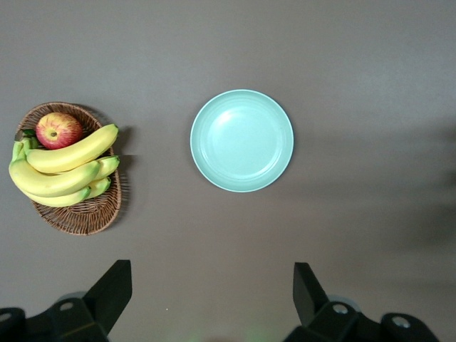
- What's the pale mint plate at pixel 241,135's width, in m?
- 0.200 m
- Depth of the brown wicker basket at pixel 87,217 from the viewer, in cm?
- 60.5 cm
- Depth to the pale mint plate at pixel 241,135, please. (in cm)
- 54.9 cm
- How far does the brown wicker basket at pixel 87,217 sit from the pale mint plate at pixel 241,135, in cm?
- 38.1 cm
